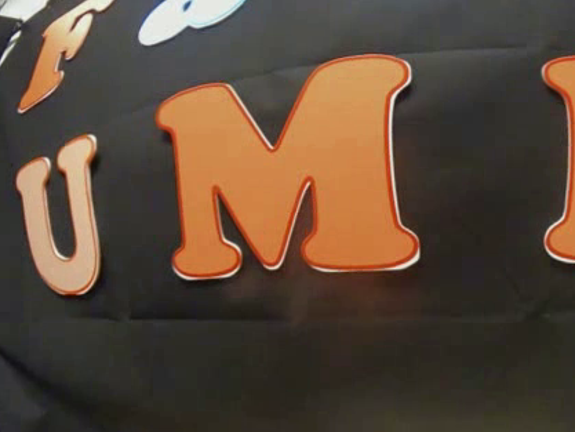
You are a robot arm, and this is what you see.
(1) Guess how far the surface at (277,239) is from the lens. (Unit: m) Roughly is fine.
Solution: 0.56 m
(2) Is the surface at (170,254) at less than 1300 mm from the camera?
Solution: yes
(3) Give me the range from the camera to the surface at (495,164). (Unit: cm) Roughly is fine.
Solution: 46 cm
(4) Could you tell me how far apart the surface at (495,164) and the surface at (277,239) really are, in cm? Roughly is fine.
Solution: 28 cm
